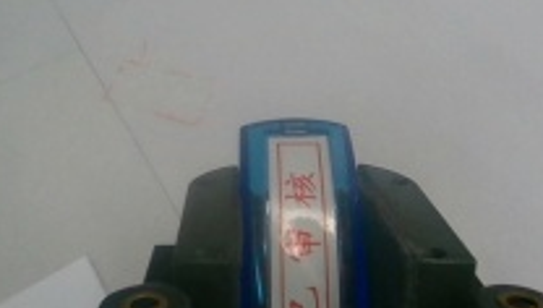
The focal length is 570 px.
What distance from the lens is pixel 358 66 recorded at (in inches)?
9.69

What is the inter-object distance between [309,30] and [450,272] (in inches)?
7.73

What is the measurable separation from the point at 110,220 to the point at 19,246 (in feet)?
0.110

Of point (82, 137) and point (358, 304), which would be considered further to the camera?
point (82, 137)

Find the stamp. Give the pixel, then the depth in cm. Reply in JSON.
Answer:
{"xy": [301, 259], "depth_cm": 8.9}

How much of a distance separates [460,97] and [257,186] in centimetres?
16.6

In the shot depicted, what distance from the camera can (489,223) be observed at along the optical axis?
207 millimetres

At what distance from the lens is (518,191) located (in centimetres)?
21.4

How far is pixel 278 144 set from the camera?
0.100 meters

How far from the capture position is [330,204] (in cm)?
9.3

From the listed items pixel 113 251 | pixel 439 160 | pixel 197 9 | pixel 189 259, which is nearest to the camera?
pixel 189 259

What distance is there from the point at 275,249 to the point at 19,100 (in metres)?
0.183

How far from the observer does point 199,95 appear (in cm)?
23.7

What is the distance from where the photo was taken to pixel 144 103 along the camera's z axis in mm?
234

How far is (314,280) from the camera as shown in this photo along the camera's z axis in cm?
8.8

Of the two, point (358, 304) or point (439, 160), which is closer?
point (358, 304)

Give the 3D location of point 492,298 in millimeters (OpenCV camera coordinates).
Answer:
(28, 18, 72)

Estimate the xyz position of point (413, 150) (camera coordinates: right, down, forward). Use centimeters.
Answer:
(5.5, -0.1, 22.3)
